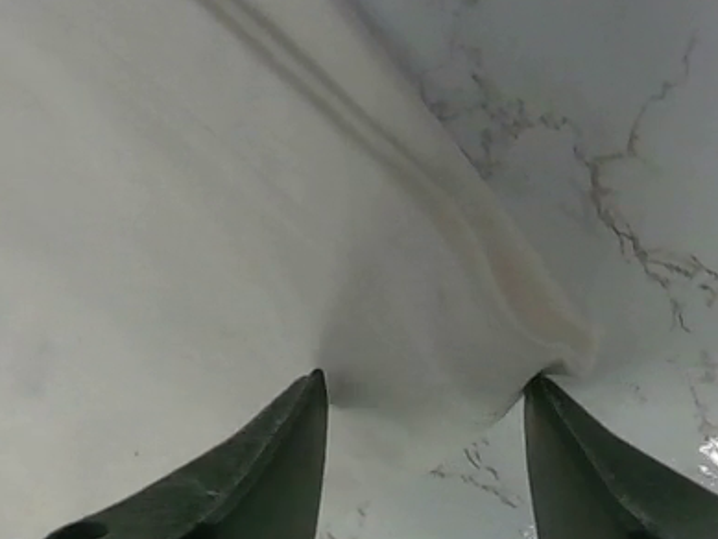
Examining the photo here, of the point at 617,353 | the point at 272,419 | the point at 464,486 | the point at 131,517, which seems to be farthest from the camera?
the point at 464,486

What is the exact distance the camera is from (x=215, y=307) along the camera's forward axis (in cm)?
16.6

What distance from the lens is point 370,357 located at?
156mm

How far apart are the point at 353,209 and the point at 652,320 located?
61mm

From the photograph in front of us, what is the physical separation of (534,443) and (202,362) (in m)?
0.083

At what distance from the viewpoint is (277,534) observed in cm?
10.1

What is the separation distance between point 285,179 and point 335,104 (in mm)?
19

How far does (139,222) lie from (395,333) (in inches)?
2.37

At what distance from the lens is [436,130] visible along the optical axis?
0.420ft

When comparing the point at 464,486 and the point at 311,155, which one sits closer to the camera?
the point at 311,155

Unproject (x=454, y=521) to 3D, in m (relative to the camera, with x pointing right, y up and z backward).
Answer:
(0.024, -0.064, -0.179)

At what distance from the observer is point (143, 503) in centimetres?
8.8

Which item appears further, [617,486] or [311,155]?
[311,155]

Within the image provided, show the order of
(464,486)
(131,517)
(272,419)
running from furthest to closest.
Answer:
1. (464,486)
2. (272,419)
3. (131,517)

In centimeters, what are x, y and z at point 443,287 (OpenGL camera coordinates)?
(1.7, -0.4, -14.2)

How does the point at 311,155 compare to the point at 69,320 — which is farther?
the point at 69,320

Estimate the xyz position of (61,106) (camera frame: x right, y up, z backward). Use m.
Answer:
(-0.059, 0.033, -0.152)

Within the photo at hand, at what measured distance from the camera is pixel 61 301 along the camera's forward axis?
18.2 cm

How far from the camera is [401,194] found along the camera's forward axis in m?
0.136

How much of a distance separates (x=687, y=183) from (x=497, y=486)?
8.6 cm

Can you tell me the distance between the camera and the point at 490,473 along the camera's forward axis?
167 mm

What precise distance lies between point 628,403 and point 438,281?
0.048 m

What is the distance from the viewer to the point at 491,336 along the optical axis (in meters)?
0.144
